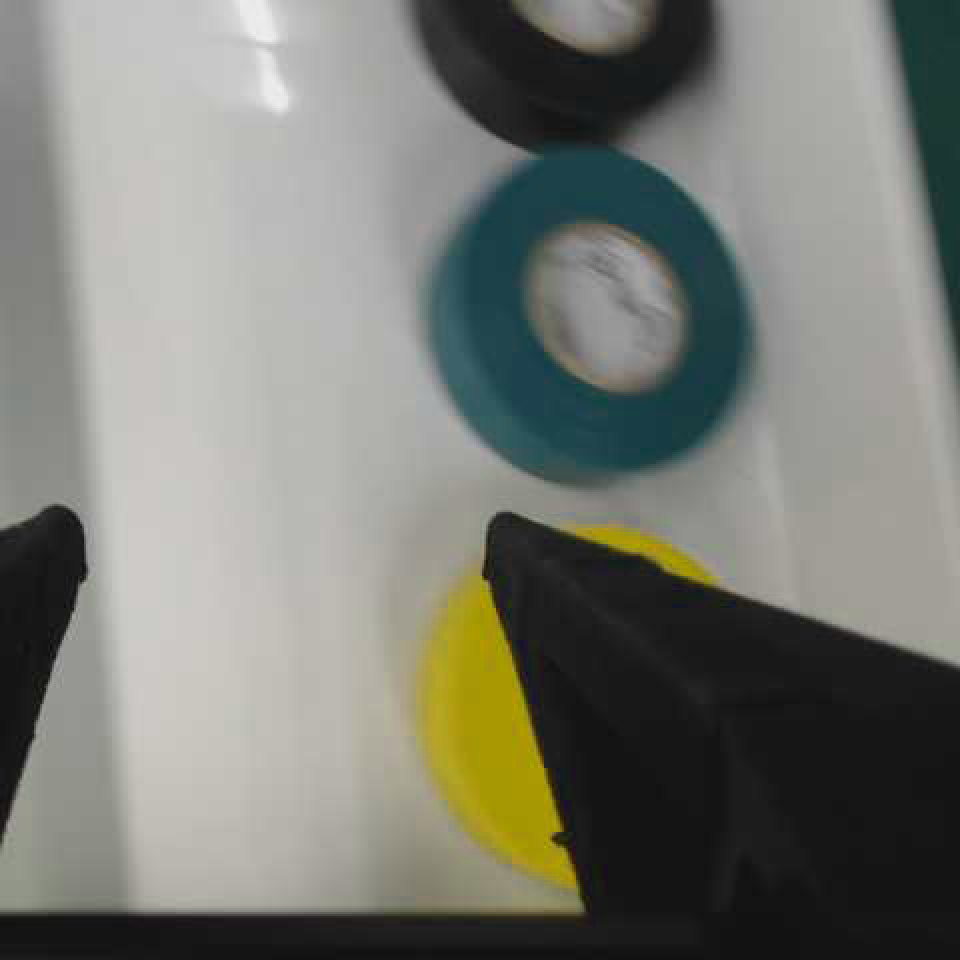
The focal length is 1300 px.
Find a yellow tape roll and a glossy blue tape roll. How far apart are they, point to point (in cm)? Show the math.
Yellow tape roll: pixel (473, 719), depth ≈ 26.2 cm
Glossy blue tape roll: pixel (593, 335), depth ≈ 30.6 cm
Difference in the image plane ≈ 9.0 cm
Depth difference = 30.6 − 26.2 = 4.4 cm
Distance = √(difference in the image plane² + depth difference²) = √(9.0² + 4.4²) = 10.0 cm
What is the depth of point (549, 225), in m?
0.286
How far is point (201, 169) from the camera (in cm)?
28.5
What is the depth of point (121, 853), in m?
0.255
